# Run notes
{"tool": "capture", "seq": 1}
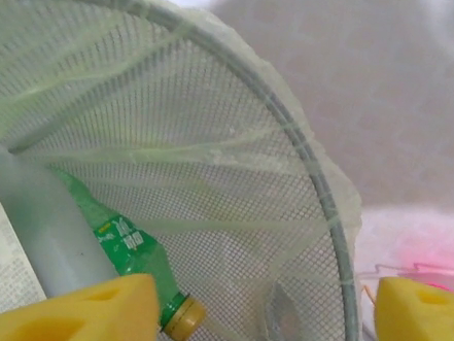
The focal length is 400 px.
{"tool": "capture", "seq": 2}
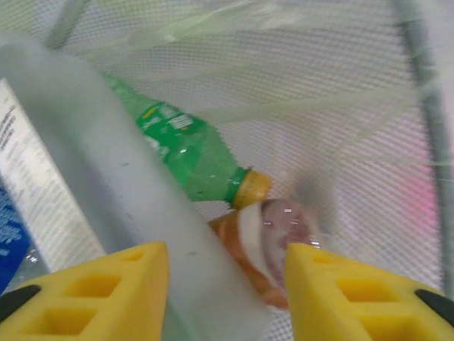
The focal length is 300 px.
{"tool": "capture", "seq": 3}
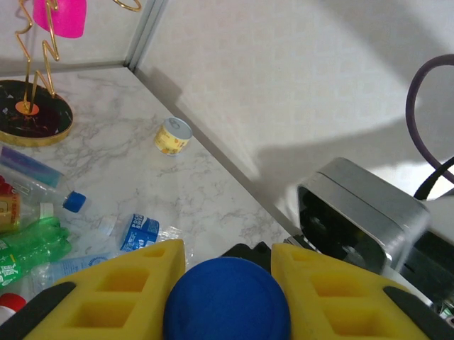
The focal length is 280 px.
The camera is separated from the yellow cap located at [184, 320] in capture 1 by 24.5 centimetres.
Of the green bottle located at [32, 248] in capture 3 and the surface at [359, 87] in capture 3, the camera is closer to the green bottle located at [32, 248] in capture 3.
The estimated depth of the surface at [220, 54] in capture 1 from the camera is 18.5 centimetres.
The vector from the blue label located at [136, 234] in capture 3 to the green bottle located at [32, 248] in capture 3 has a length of 13.5 centimetres.
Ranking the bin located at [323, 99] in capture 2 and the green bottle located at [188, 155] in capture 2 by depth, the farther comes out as the green bottle.
